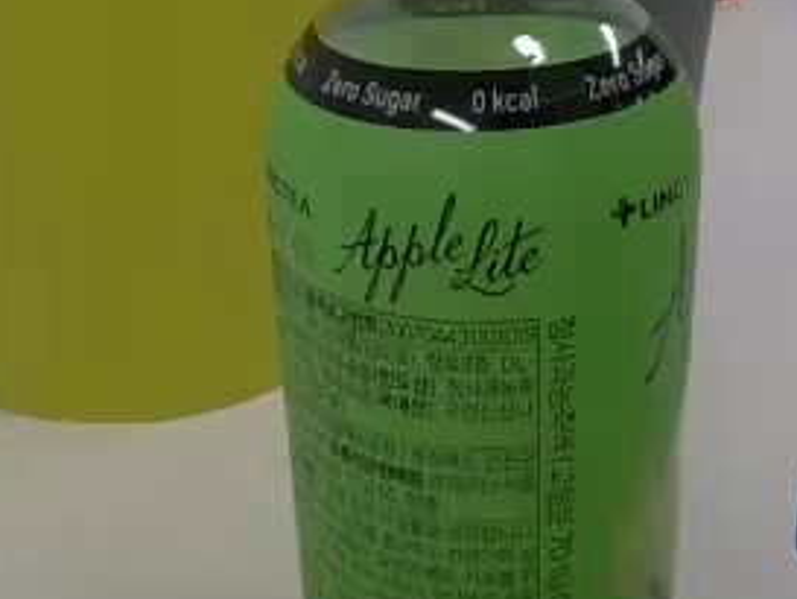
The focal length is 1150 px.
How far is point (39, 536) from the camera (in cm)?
32.0
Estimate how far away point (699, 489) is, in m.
0.33
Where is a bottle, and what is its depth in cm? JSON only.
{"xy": [486, 413], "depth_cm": 15.1}
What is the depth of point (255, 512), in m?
0.33
